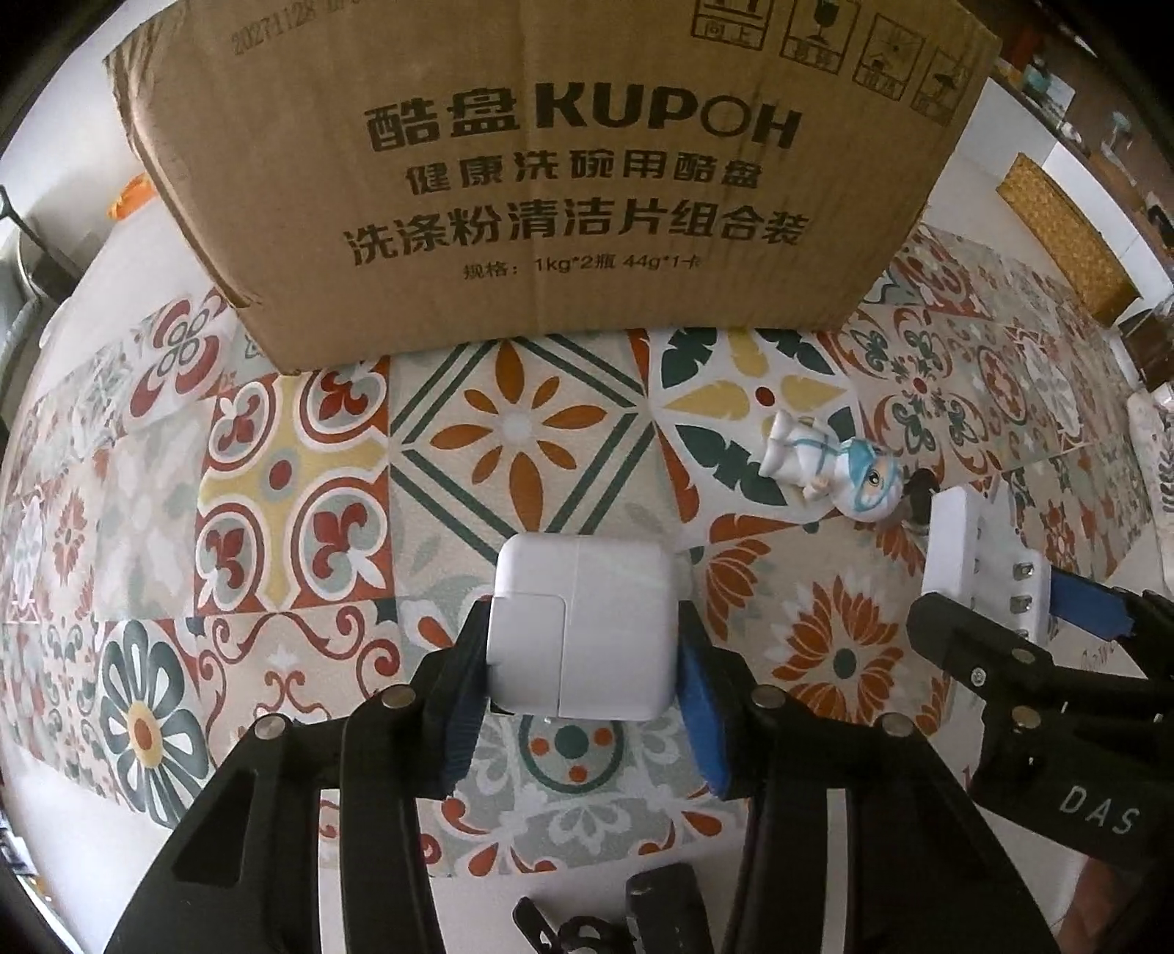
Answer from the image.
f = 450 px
The white square power adapter has a depth from the camera of 9.7 cm.
The true width of the white square power adapter is 4.2 cm.
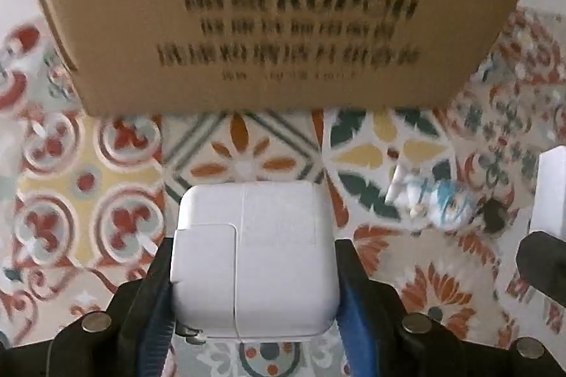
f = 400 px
The white charger at (254, 273) has a depth from the camera of 9.4 cm.
The true width of the white charger at (254, 273) is 4.1 cm.
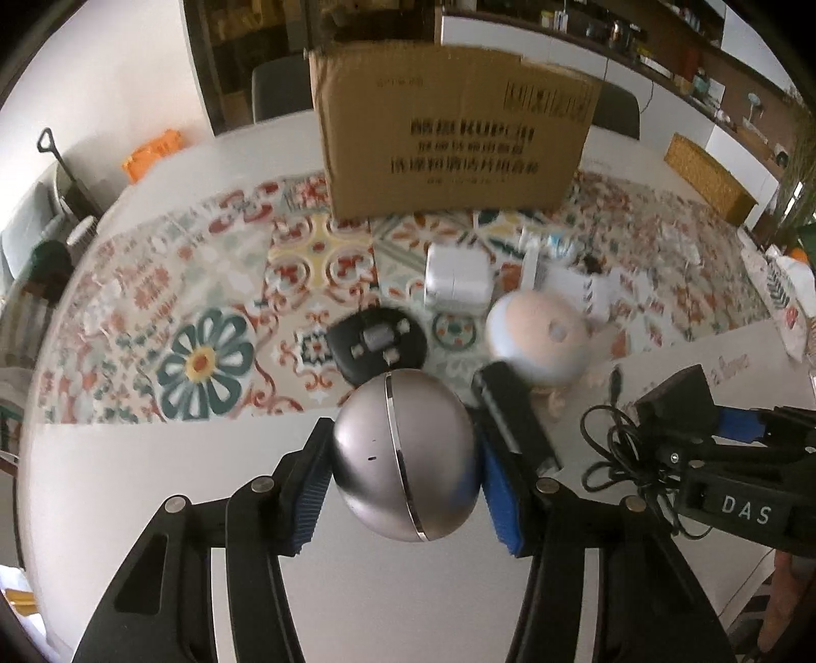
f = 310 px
The cardboard box at (423, 125) has a depth from the camera of 19.3 cm.
The true width of the white charger cube is 4.3 cm.
